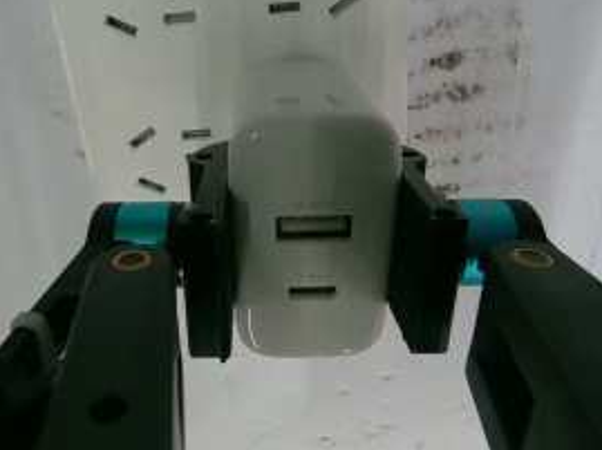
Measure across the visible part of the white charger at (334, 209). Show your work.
True span ≈ 3.0 cm
Endpoints: (233, 209), (392, 209)
Span in the image = 392 - 233 = 159 px
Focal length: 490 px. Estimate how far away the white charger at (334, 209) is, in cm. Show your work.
Distance from the camera = focal length × true span / span in the image = 490 × 3.0 / 159 = 9.2 cm
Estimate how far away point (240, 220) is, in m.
0.09
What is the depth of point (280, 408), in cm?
20.7
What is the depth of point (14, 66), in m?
0.15
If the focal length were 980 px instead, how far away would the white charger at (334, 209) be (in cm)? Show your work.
Distance from the camera = focal length × true span / span in the image = 980 × 3.0 / 159 = 18.5 cm
